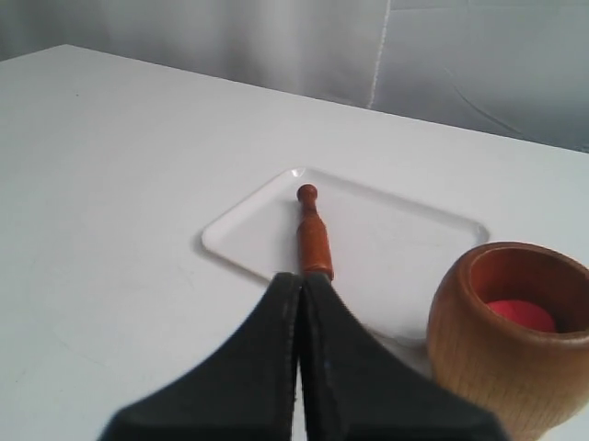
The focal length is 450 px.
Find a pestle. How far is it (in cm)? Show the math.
Location: (312, 234)
Endpoints: (297, 235), (326, 231)
Apparent size = √((326 - 297)² + (235 - 231)²) = 29 px
True size ≈ 2.9 cm
Distance from the camera = focal length × true size / apparent size = 450 × 2.9 / 29 = 45.0 cm
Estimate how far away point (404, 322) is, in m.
0.394
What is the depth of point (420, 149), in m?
0.662
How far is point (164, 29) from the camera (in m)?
1.023
